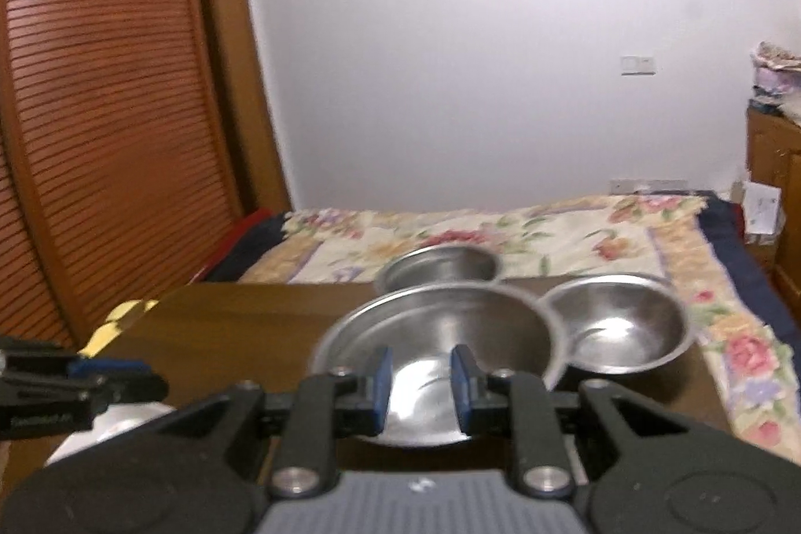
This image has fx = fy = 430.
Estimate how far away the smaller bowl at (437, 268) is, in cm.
42.6
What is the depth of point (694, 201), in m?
1.099
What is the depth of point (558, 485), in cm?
5.6
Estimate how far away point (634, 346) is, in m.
0.313
